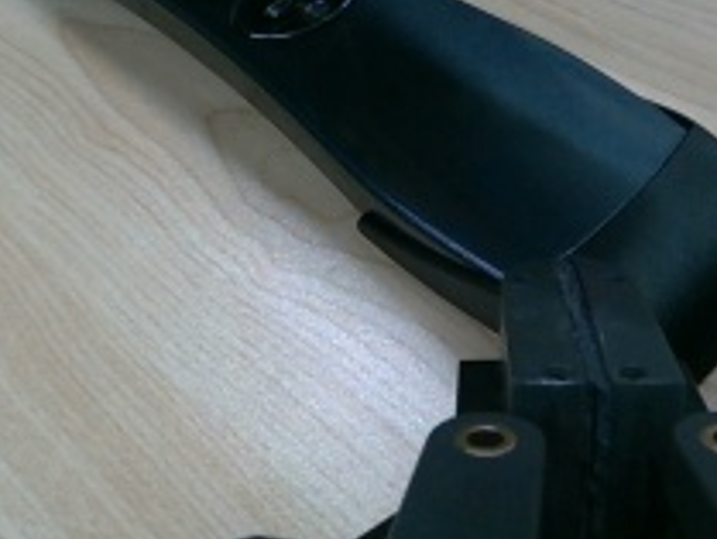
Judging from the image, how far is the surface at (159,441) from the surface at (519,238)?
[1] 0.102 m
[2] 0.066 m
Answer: 2
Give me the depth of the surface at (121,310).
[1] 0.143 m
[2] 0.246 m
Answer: 1
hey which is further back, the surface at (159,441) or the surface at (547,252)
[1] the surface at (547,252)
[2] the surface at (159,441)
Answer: 2
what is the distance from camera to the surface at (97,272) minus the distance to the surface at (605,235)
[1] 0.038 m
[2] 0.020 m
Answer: 1
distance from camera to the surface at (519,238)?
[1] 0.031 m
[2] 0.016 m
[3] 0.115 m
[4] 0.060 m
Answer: 3
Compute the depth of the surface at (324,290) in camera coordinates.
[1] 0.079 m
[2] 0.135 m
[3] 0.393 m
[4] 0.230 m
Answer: 2
